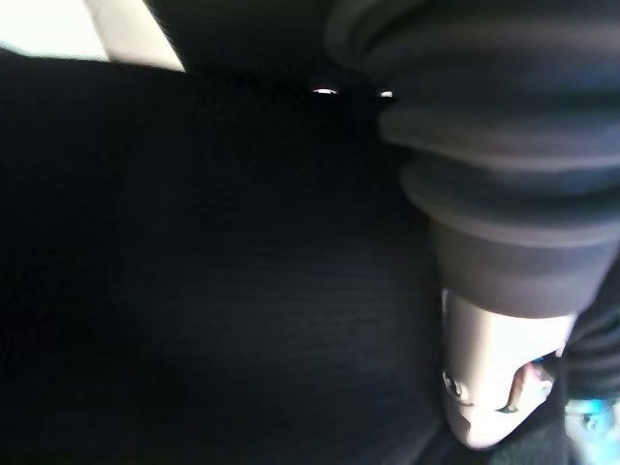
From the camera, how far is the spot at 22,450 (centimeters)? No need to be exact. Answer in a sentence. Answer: From the lens, the spot at 22,450 is about 6 cm away.
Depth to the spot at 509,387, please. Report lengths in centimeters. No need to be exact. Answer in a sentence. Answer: The spot at 509,387 appears at a camera distance of 7 cm.
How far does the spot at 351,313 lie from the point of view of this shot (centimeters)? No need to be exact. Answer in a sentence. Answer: The camera sees the spot at 351,313 at a depth of 8 cm.
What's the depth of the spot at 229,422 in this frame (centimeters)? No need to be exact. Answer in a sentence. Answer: The spot at 229,422 is at a depth of 7 cm.
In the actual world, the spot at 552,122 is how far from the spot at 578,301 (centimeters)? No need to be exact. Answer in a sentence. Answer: From the spot at 552,122 to the spot at 578,301 it is 4 cm.
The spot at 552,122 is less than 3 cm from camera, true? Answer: No.
